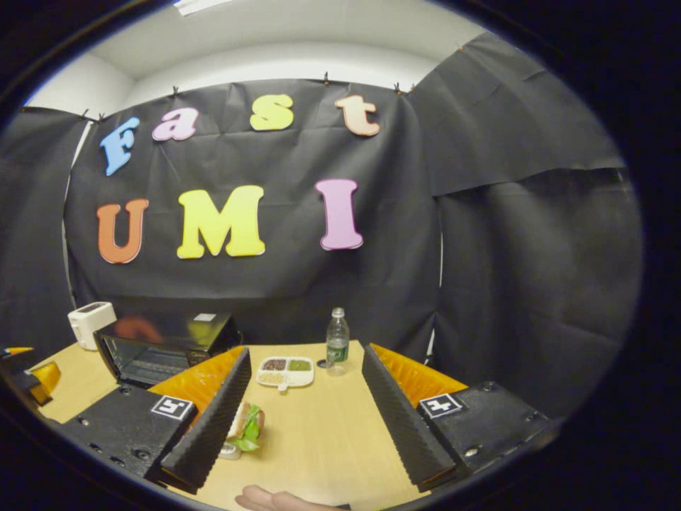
- What's the camera's distance to the spot at pixel (460,153)? A rough figure will do.
- 0.77 metres.
- Along the viewing direction, how far away is the spot at pixel (278,226)? A rough figure will do.
- 0.90 metres.
- How far does the camera sit from the spot at pixel (458,297)? A rough figure will do.
- 0.89 metres.
- I want to know how far the spot at pixel (486,313) is from the camera. A rough figure will do.
- 0.71 metres.
- What's the camera depth reading for the spot at pixel (245,255)? A rough figure will do.
- 0.88 metres.
- Check if the spot at pixel (381,95) is closer to camera than the spot at pixel (136,265). True or false?
- False.
